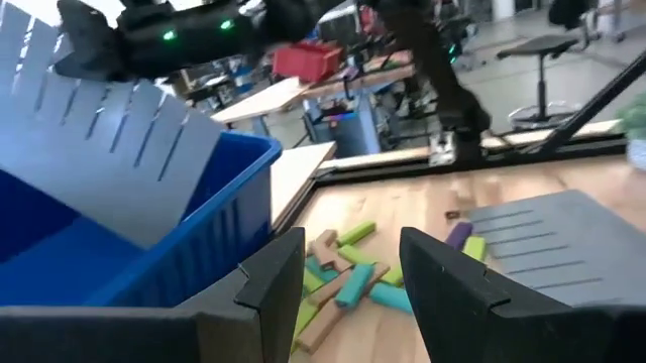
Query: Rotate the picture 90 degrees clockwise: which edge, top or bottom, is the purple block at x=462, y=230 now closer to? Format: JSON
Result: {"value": "bottom"}
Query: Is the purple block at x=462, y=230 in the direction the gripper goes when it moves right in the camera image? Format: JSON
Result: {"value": "yes"}
